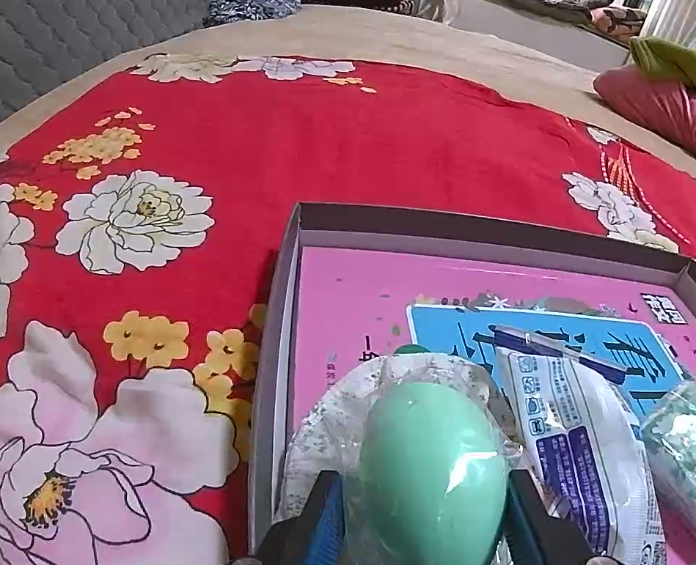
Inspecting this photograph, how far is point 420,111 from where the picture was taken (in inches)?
18.19

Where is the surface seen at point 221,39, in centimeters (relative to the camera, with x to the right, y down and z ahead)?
(-25.7, -47.2, 75.7)

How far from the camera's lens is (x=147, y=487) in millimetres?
135

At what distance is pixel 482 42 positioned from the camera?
1.233m

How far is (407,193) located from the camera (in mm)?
328

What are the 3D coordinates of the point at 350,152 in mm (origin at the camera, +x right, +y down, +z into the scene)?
(-1, -109, 365)

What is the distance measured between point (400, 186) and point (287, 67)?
0.303 metres

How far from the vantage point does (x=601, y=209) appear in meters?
0.376

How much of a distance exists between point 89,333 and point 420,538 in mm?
175

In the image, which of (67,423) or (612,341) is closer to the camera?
(67,423)

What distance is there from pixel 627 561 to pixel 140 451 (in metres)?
0.175

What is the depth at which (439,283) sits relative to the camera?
252mm

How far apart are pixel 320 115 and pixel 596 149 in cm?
33.9

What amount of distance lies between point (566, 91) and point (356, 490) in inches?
41.04

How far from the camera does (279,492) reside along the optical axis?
13.0 cm

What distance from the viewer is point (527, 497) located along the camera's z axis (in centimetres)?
8.9

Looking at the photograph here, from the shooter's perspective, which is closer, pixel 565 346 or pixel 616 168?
pixel 565 346

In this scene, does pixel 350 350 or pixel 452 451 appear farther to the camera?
pixel 350 350

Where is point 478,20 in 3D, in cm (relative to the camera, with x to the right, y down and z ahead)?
(68.7, -161.8, 231.3)

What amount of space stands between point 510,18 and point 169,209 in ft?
9.086

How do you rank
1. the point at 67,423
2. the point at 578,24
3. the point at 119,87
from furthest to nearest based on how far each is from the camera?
1. the point at 578,24
2. the point at 119,87
3. the point at 67,423

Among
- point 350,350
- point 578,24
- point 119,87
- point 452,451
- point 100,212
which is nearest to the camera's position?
point 452,451

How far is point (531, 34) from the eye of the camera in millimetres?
2321
